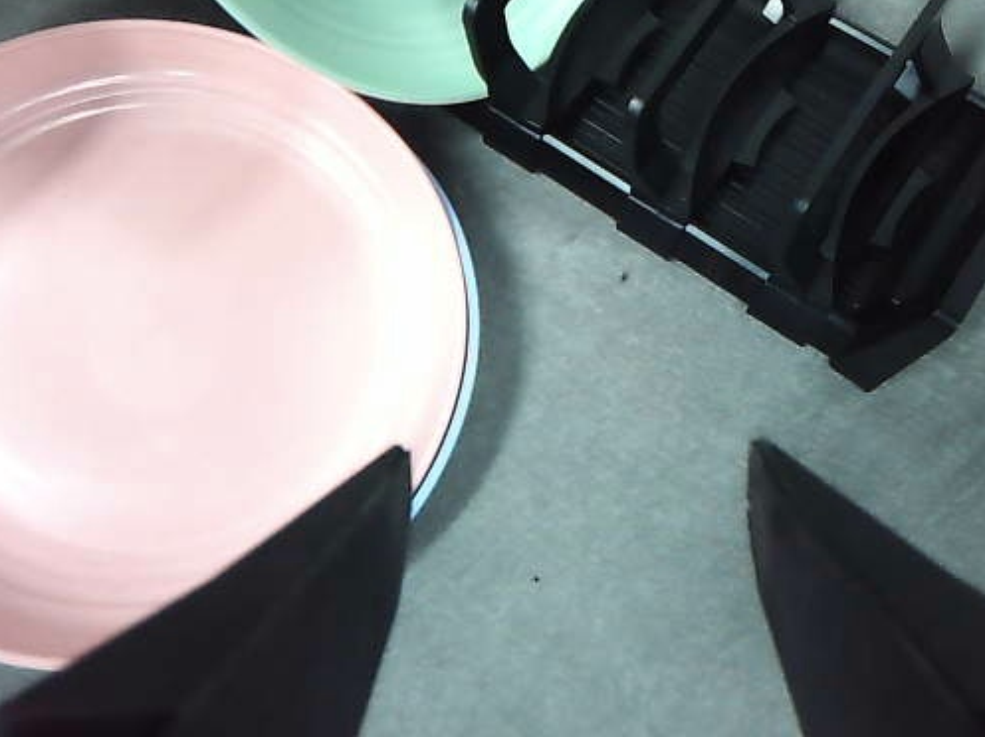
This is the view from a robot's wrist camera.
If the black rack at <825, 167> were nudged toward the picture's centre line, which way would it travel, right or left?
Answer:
left
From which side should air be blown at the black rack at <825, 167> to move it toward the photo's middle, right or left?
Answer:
right
